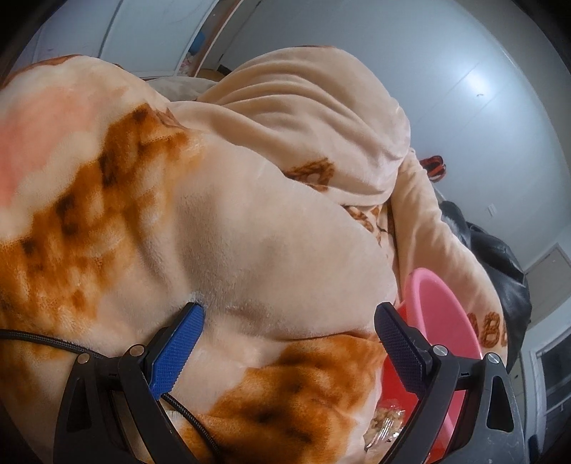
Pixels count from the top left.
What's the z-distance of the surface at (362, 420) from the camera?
10.5 cm
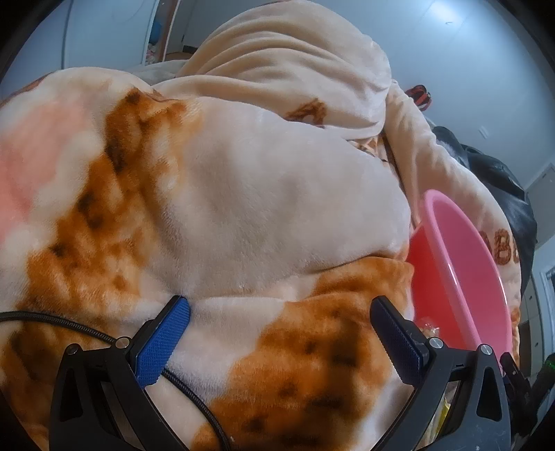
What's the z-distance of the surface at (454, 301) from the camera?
13.2 cm
